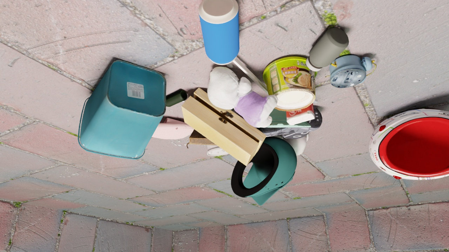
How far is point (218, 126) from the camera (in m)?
0.926
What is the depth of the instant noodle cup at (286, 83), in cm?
86.4
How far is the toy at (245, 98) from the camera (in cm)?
86.9
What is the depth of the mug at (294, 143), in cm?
123.1
